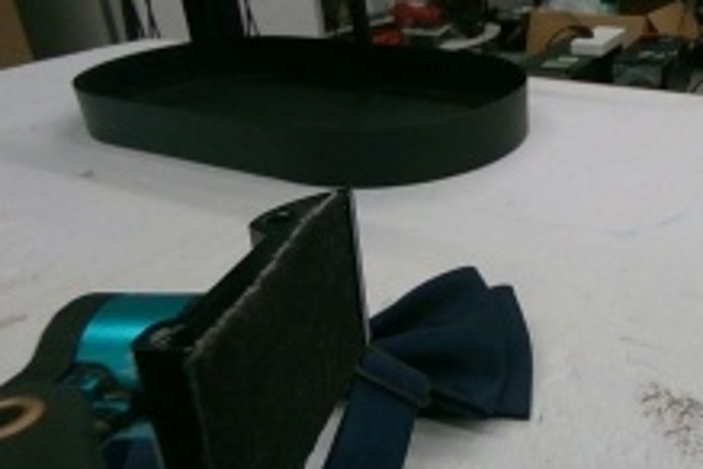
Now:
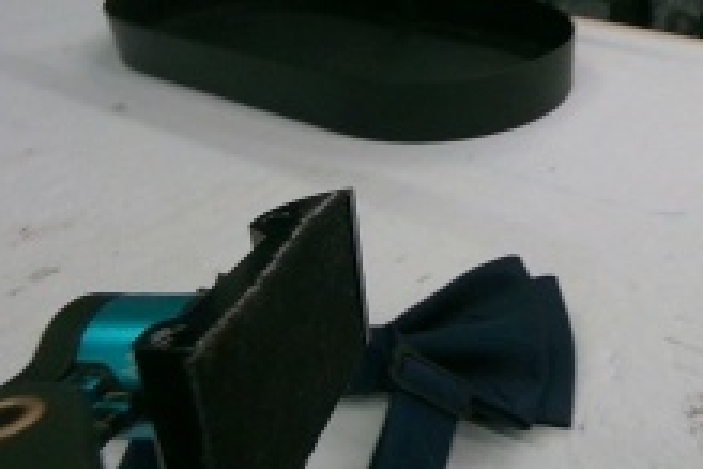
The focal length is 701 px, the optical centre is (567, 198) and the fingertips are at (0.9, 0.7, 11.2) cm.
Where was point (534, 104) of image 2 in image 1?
[492, 147]
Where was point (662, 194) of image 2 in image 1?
[615, 217]
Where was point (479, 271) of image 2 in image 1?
[438, 280]
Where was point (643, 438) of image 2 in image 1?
[599, 424]
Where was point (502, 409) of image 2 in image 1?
[462, 401]
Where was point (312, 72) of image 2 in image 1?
[277, 125]
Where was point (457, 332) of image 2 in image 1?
[419, 336]
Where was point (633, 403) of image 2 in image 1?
[589, 394]
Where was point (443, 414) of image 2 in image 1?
[404, 401]
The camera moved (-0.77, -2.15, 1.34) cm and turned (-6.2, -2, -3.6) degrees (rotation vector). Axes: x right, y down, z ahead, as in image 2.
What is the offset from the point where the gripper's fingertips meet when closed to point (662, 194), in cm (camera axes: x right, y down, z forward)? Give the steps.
In image 1: (615, 217)
Lens distortion: small
Corrected for the turn = (615, 217) rotated by (6.2, 2, 3.6) degrees = (641, 145)
Parallax in y = 145 - 194 = -49 px
Pixels from centre = 145 - 198 = -53 px
Depth = (focal length × move down - pixels from centre × move ahead) / parallax = (701 × (-2.15) - (-53) × 1.34) / (-49) = (-1507.15 - (-71.02)) / (-49) = -1436.13 / (-49) = 29.3 cm
Right of the camera = (x - centre x) × depth / focal length = (662 - 567) × 29.3 / 701 = 4.0 cm
Down from the camera = (y - centre y) × depth / focal length = (194 - 198) × 29.3 / 701 = -0.2 cm
From the fingertips = (right, down, depth) - fingertips = (4.0, -0.2, 29.3) - (0.9, 0.7, 11.2) = (3.1, -0.9, 18.1) cm
Would closing now pinch that exact spot? no
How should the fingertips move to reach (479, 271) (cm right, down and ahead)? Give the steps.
In image 1: (438, 280)
Lens distortion: small
Corrected for the turn = (438, 280) rotated by (6.2, 2, 3.6) degrees = (461, 196)
Parallax in y = 196 - 271 = -75 px
Pixels from centre = 196 - 198 = -2 px
Depth = (focal length × move down - pixels from centre × move ahead) / parallax = (701 × (-2.15) - (-2) × 1.34) / (-75) = (-1507.15 - (-2.68)) / (-75) = -1504.47 / (-75) = 20.1 cm
Right of the camera = (x - centre x) × depth / focal length = (479 - 567) × 20.1 / 701 = -2.5 cm
Down from the camera = (y - centre y) × depth / focal length = (271 - 198) × 20.1 / 701 = 2.1 cm
From the fingertips = (right, down, depth) - fingertips = (-2.5, 2.1, 20.1) - (0.9, 0.7, 11.2) = (-3.4, 1.4, 8.9) cm
Would closing now pinch that exact spot? no
